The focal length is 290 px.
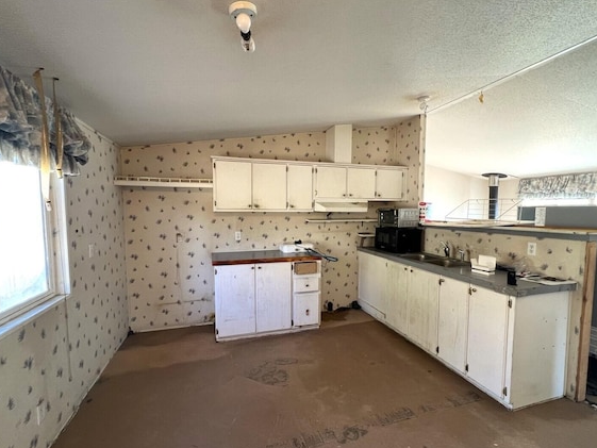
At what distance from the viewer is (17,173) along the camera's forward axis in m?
1.77

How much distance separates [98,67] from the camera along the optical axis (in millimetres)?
1576

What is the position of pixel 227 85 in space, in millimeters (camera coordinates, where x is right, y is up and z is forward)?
(-487, 954, 2042)

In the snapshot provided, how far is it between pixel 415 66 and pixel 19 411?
125 inches

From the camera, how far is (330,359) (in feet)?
9.19

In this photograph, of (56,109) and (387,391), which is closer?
(56,109)

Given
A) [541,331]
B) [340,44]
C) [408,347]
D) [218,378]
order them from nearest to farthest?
1. [340,44]
2. [541,331]
3. [218,378]
4. [408,347]

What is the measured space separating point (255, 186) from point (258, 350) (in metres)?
1.83

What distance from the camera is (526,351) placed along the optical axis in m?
2.00

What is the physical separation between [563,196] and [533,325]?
5.31 meters

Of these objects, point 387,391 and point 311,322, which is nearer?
point 387,391

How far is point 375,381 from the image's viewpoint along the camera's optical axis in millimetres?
2424

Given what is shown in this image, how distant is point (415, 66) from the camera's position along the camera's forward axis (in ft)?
6.82

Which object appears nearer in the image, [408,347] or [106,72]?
[106,72]

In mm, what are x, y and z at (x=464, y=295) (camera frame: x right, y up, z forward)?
(1396, -600, 2345)

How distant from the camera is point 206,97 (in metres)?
2.22

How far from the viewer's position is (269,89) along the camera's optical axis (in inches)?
87.3

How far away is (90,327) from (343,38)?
2.85m

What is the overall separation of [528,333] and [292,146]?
3.13 meters

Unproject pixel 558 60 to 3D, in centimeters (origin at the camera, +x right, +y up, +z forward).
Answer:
(198, 124, 215)

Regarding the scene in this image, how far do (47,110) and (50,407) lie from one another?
1.79m

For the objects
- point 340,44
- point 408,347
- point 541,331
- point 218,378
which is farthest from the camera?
point 408,347

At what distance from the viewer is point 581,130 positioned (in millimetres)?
3407
